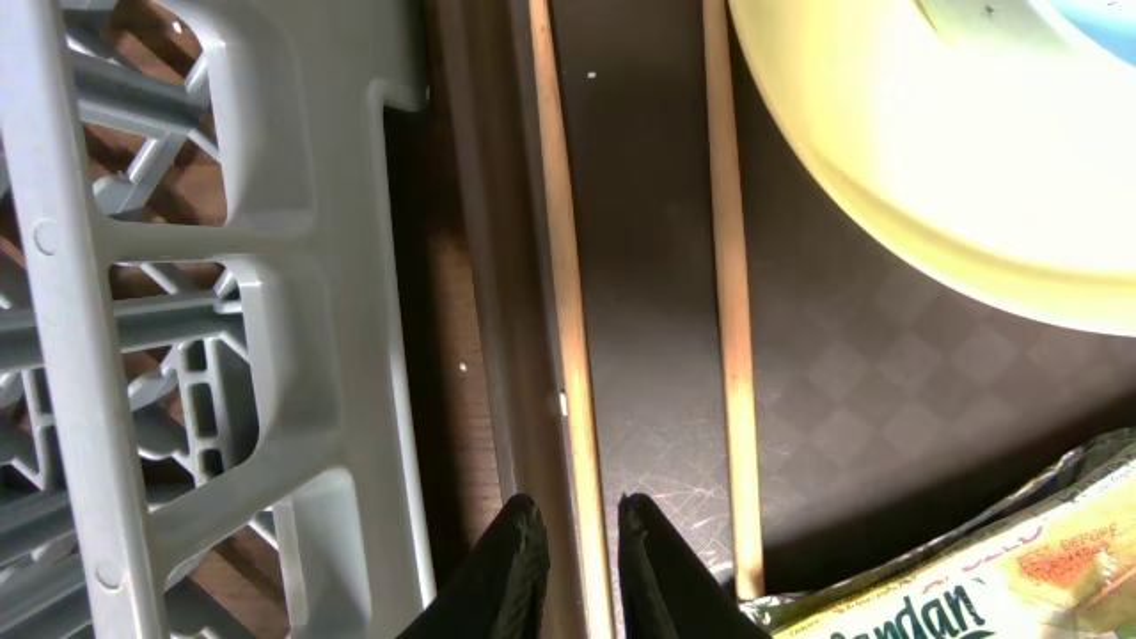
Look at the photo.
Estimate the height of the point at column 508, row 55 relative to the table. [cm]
0.0

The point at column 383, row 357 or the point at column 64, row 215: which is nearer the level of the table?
point at column 383, row 357

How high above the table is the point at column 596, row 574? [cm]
0.0

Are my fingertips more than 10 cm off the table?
no

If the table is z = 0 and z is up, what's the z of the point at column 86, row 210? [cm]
9.3

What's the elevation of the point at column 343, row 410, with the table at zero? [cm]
4.9

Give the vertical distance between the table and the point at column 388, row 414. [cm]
3.6

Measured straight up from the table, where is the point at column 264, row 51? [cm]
5.3

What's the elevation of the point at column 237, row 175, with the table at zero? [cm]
5.8

